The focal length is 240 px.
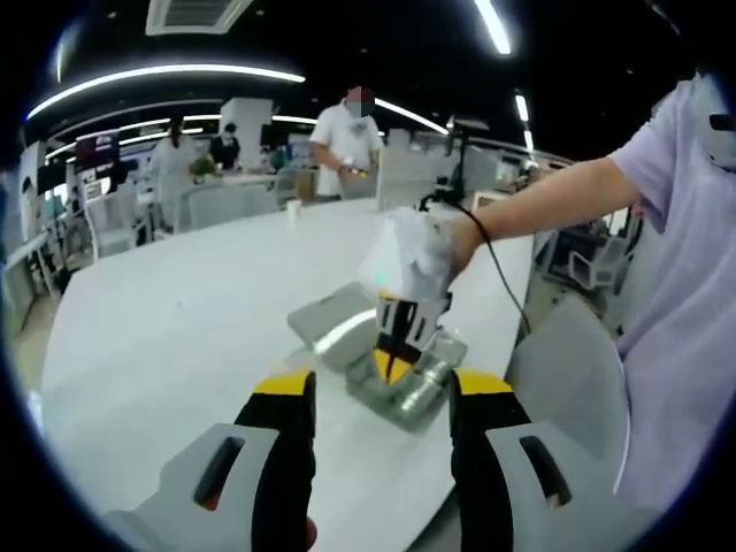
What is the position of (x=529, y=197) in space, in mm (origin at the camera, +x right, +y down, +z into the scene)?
(174, -82, 234)

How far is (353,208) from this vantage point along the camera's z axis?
4.673 ft

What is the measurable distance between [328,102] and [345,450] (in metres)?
5.839

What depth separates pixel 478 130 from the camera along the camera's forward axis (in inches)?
184.44

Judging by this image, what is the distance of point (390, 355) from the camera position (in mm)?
263

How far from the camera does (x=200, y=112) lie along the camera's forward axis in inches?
152.84

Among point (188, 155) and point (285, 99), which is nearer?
point (188, 155)

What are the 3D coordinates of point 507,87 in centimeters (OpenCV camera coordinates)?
(221.9, -308.8, 289.0)

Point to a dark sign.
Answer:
(98, 152)

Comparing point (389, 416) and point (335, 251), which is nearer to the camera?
point (389, 416)

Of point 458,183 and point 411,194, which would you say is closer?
point 411,194

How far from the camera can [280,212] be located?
124.6cm

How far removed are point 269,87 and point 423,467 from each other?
636.6 cm

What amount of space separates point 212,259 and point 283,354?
49.0 centimetres

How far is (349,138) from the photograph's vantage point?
1567 millimetres

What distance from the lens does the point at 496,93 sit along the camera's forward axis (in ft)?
10.611

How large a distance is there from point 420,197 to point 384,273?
62.61 inches

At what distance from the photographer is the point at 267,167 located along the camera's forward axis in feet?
11.703
